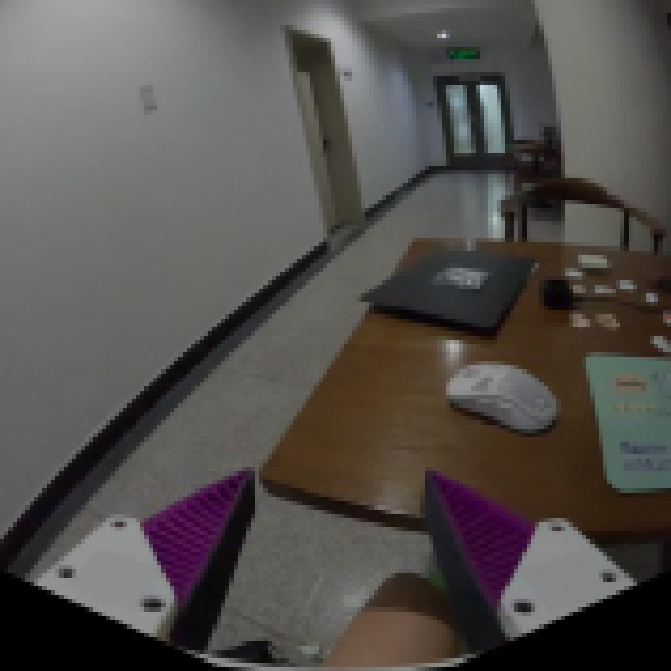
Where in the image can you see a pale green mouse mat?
(668, 418)

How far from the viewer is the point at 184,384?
191.7 cm

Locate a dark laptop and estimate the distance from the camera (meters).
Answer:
(452,290), 0.592 meters

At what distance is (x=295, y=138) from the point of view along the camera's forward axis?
2630mm

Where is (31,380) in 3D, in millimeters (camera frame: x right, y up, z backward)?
(-1234, -173, -1114)

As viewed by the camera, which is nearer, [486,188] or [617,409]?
[617,409]

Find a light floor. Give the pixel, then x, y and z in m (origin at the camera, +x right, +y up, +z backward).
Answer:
[201,388], at (-0.706, -0.277, -1.864)

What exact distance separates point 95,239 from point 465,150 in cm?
653.3

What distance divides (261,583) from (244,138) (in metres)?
2.387

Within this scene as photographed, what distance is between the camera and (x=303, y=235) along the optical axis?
2925mm

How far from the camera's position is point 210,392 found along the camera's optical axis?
1.815 m

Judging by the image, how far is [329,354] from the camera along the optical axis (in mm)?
1932

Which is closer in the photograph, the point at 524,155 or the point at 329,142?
the point at 329,142

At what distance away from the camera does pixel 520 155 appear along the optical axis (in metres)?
3.822

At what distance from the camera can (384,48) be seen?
4186 millimetres

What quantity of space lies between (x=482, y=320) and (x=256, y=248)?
214.7 centimetres

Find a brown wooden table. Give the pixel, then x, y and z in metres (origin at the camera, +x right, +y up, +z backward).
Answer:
[392,414], at (0.062, -0.085, -0.393)

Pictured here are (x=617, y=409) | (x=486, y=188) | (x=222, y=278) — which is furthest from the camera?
(x=486, y=188)

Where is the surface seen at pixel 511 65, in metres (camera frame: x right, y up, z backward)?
(3.103, 4.793, -4.646)

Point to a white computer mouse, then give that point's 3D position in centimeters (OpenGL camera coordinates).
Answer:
(503, 397), at (16.4, -6.0, -33.5)

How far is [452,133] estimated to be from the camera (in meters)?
5.900

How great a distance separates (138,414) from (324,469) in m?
1.652
